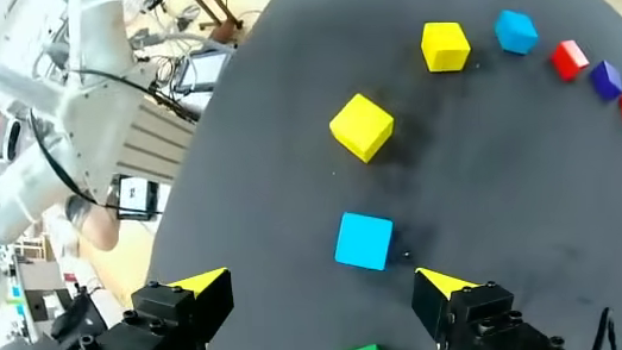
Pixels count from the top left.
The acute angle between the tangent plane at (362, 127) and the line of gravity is 89 degrees.
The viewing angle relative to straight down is 20 degrees.
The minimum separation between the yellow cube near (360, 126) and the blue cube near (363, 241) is 0.033 meters.
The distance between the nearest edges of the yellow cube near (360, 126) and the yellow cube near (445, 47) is 0.065 meters.
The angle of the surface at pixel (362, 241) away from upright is 89 degrees.
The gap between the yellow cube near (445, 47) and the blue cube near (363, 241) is 0.125 meters.
